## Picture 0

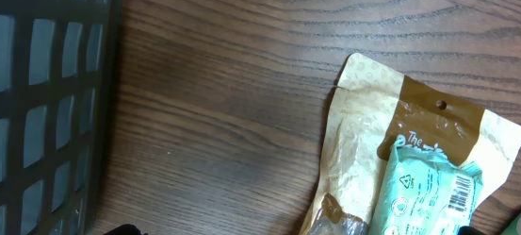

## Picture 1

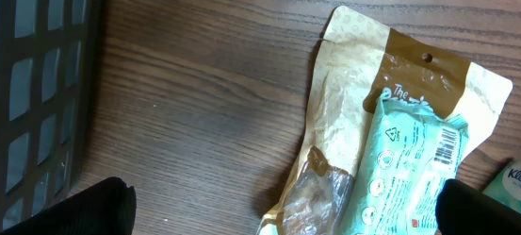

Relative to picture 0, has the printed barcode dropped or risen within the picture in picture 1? risen
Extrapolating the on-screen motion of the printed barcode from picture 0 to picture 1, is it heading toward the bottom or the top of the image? the top
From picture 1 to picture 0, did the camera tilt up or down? up
